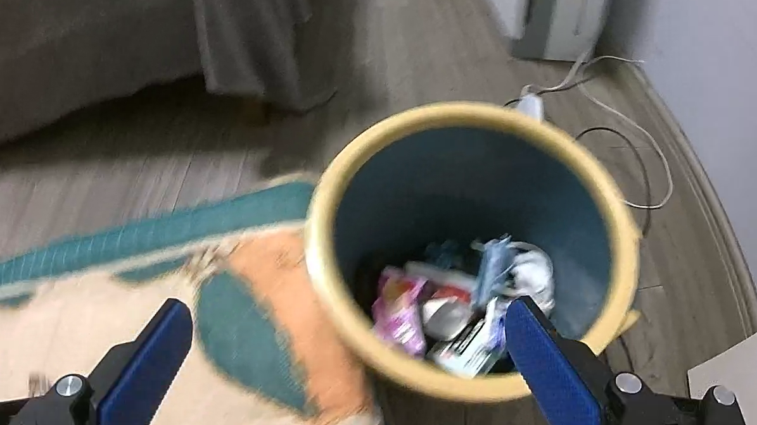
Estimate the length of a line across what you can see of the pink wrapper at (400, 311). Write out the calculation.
Real size ≈ 4.4 cm
Opposite edges: (372, 311), (419, 312)
Apparent size = √((419 - 372)² + (312 - 311)²) = 47 px
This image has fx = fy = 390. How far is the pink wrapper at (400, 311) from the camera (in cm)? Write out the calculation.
Distance = focal length · real size / apparent size = 390 · 4.4 / 47 = 36.5 cm
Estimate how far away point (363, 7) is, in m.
1.052
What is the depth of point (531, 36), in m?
0.779
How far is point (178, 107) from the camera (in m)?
0.840
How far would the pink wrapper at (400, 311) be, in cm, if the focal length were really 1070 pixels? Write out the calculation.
Distance = focal length · real size / apparent size = 1070 · 4.4 / 47 = 100.2 cm
